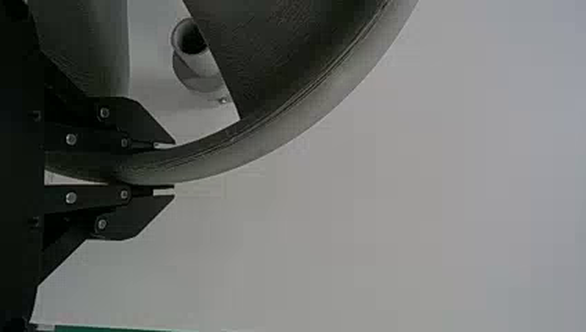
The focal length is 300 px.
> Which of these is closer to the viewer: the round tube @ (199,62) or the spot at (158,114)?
That would be the round tube @ (199,62).
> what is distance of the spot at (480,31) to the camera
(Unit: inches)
The camera is 15.5in from the spot at (480,31).
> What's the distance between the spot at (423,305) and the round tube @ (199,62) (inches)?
About 13.9in, straight-line.
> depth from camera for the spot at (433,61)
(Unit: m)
Roughly 0.382m from the viewpoint.
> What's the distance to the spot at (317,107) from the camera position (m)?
Estimated at 0.108m.
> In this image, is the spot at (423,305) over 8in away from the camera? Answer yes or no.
Yes
